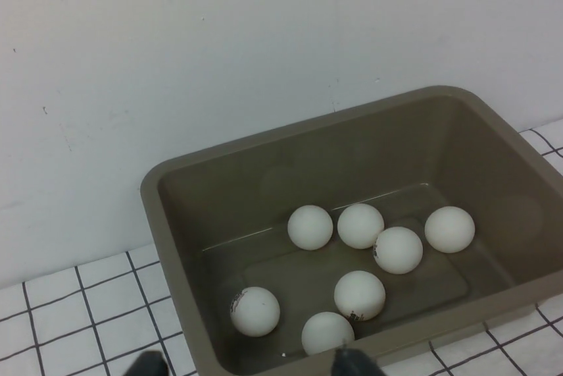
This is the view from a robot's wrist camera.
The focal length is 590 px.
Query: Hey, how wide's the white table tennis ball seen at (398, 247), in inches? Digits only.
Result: 1.5
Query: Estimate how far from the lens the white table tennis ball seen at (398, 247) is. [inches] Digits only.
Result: 19.2
